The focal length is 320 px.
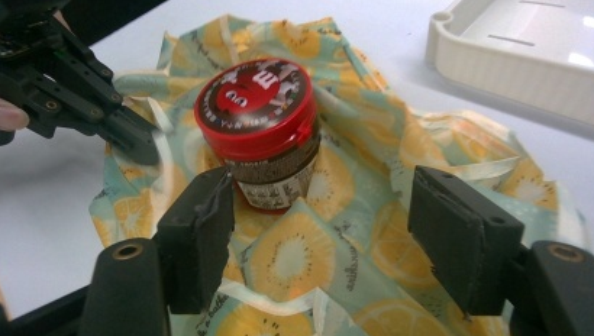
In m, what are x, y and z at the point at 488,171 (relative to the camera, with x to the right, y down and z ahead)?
(0.088, 0.002, 0.144)

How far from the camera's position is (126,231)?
187 millimetres

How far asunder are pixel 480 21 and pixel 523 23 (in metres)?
0.03

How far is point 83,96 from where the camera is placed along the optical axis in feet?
0.69

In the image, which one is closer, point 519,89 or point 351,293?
point 351,293

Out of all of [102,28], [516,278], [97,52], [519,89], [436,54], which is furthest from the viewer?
[102,28]

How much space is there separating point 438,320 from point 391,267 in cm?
3.0

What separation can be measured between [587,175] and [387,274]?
0.14m

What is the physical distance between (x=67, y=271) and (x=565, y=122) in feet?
1.14

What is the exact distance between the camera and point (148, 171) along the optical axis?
0.21m

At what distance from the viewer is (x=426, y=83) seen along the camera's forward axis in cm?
25.5

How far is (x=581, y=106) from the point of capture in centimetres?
19.6

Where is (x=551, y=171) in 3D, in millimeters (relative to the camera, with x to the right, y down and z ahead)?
(153, 2, 188)

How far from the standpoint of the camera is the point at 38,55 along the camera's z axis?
19.5 cm

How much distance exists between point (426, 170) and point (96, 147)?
29.1 centimetres

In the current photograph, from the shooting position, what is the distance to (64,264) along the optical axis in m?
0.21

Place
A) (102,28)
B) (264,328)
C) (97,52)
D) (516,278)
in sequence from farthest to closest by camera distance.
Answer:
(102,28) > (97,52) > (264,328) > (516,278)

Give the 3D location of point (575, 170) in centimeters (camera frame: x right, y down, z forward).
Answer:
(16.5, 0.1, 18.7)

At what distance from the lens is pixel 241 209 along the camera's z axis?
204 mm

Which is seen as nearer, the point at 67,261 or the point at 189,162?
the point at 189,162

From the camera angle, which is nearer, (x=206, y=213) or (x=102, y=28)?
(x=206, y=213)

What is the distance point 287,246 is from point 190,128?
0.10 m

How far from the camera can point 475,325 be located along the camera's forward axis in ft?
0.43
